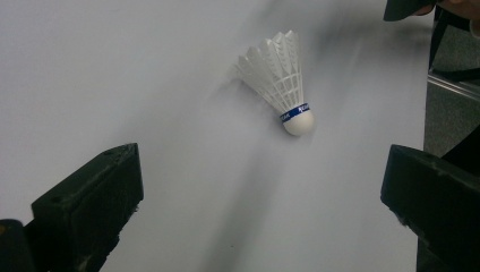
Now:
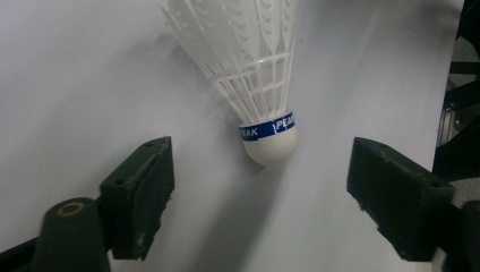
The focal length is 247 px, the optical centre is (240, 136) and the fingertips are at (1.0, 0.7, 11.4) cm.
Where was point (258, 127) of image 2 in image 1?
[289, 112]
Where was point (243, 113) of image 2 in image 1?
[280, 108]
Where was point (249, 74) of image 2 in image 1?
[279, 86]
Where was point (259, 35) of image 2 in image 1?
[281, 67]
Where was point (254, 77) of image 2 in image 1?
[282, 87]
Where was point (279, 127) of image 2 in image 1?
[300, 110]
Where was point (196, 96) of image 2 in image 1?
[254, 107]
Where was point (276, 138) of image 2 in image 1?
[300, 117]
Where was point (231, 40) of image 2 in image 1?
[268, 71]
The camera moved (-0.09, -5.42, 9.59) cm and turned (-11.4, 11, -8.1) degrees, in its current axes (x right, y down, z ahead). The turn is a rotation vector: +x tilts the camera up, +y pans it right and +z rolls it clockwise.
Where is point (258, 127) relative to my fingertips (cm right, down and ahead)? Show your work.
In image 1: (289, 112)
Lens distortion: small
With the camera's turn undone = (289, 112) rotated by (11.4, -11, 8.1) degrees = (248, 66)
Parallax in y = 66 - 127 = -61 px
Pixels from centre = 66 - 136 = -70 px
Depth = (focal length * move down - pixels from centre * move ahead) / parallax = (247 * (-5.42) - (-70) * 9.59) / (-61) = (-1338.74 - (-671.3)) / (-61) = -667.44 / (-61) = 10.9 cm
Right of the camera = (x - centre x) * depth / focal length = (258 - 240) * 10.9 / 247 = 0.8 cm
Down from the camera = (y - centre y) * depth / focal length = (127 - 136) * 10.9 / 247 = -0.4 cm
Offset = (right, down, depth) - fingertips = (0.8, -0.4, 10.9) - (1.0, 0.7, 11.4) = (-0.2, -1.1, -0.5) cm
Between the fingers? maybe
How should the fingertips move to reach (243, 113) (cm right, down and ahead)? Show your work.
In image 1: (280, 108)
Lens distortion: small
With the camera's turn undone = (280, 108) rotated by (11.4, -11, 8.1) degrees = (240, 60)
Parallax in y = 60 - 113 = -53 px
Pixels from centre = 60 - 136 = -76 px
Depth = (focal length * move down - pixels from centre * move ahead) / parallax = (247 * (-5.42) - (-76) * 9.59) / (-53) = (-1338.74 - (-728.84)) / (-53) = -609.9 / (-53) = 11.5 cm
Right of the camera = (x - centre x) * depth / focal length = (243 - 240) * 11.5 / 247 = 0.1 cm
Down from the camera = (y - centre y) * depth / focal length = (113 - 136) * 11.5 / 247 = -1.1 cm
Offset = (right, down, depth) - fingertips = (0.1, -1.1, 11.5) - (1.0, 0.7, 11.4) = (-0.9, -1.8, 0.1) cm
Between the fingers? maybe
